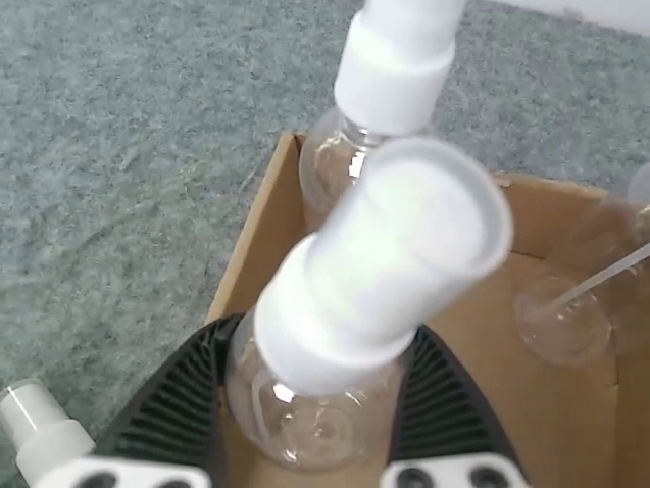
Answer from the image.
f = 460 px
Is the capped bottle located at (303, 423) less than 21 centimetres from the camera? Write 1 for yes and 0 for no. 1
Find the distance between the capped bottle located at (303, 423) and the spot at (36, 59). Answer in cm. Straight line: 34.9 centimetres.
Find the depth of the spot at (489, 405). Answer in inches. 3.7 inches, roughly.
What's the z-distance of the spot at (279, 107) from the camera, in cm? Approximately 31.6 centimetres.
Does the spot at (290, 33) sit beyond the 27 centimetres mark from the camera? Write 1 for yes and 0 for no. 1
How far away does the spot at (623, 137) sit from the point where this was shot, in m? It's 0.325 metres away.
